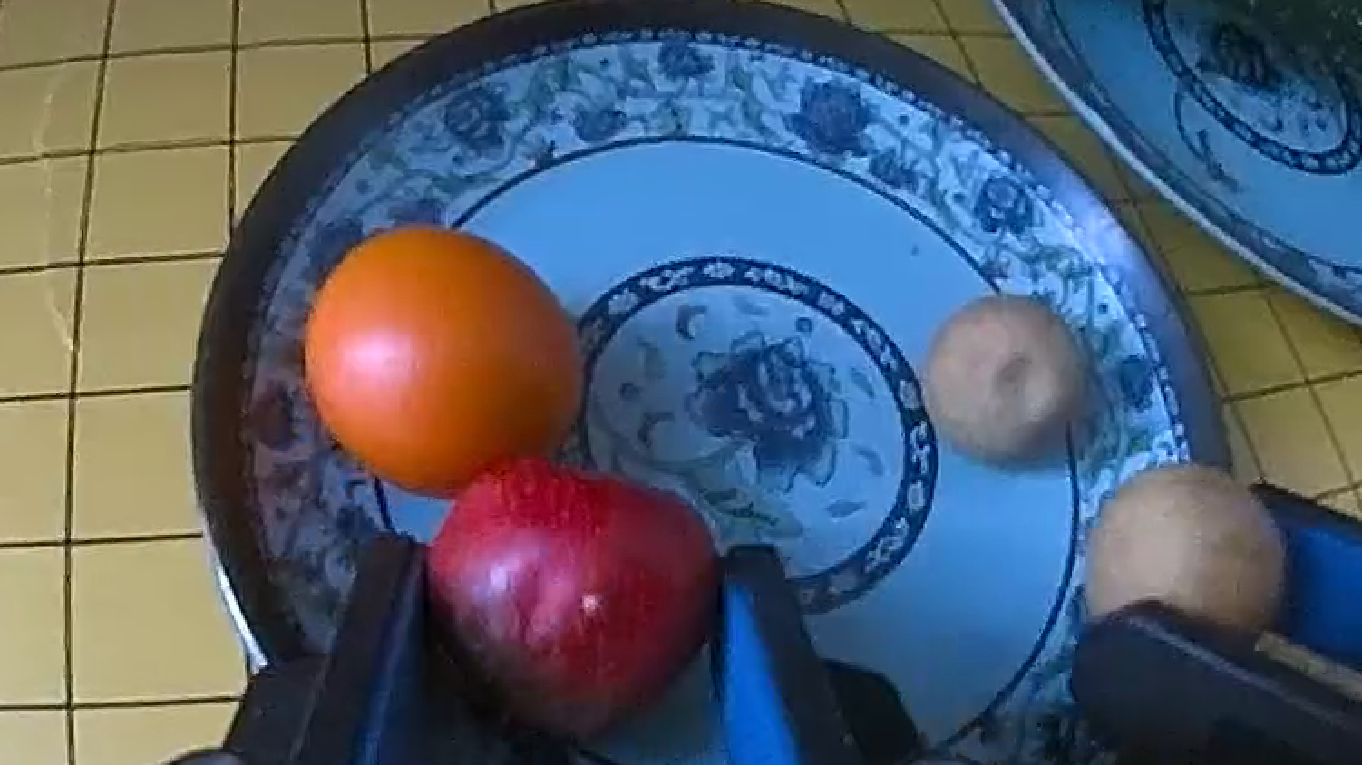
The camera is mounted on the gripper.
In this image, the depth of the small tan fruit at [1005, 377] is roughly 5.5 inches.
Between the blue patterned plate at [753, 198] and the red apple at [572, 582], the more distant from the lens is the blue patterned plate.
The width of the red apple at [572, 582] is 1.2 inches.
